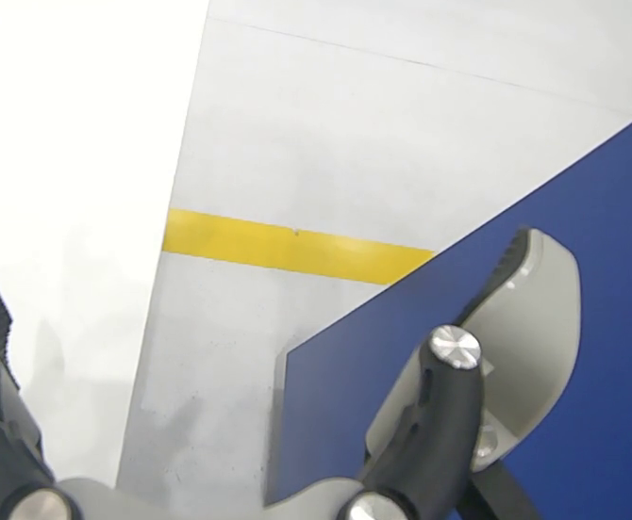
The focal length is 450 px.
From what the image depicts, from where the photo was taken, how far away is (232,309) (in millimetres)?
815

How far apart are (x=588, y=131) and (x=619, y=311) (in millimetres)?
1468

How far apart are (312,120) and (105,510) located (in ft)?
3.638

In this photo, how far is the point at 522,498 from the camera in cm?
9.4

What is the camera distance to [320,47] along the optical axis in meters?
1.226

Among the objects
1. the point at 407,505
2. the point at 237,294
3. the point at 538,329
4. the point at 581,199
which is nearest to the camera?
the point at 407,505

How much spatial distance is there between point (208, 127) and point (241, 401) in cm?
59.5

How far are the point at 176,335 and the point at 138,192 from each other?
573mm

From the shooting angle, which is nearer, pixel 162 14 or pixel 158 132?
pixel 158 132

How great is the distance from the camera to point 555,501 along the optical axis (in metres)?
0.235

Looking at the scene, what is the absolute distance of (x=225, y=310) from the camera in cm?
81.0

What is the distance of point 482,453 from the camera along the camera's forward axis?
0.300 ft

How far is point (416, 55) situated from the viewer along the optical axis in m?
1.345

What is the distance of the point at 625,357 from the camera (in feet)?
0.739

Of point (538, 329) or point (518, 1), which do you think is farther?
point (518, 1)

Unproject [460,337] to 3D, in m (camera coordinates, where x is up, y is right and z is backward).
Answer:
(-0.014, 0.026, -0.090)

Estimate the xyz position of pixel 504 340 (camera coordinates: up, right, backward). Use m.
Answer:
(-0.015, 0.034, -0.092)

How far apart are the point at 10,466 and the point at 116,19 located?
0.982 ft

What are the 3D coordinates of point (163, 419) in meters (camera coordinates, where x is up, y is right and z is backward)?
(-0.253, -0.243, -0.702)

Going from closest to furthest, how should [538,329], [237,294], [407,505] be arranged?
[407,505] → [538,329] → [237,294]

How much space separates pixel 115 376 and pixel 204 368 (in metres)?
0.585

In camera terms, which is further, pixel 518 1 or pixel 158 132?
pixel 518 1

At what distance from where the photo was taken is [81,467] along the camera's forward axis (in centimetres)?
17.8
